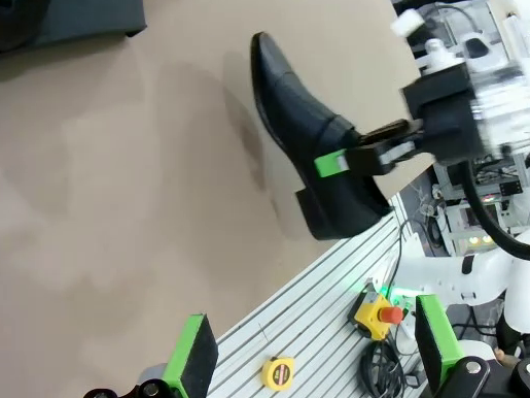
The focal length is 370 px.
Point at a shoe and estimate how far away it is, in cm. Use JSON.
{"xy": [343, 204], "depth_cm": 43.0}
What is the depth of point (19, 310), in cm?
27.1
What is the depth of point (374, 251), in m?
0.872
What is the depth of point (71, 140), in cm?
32.7
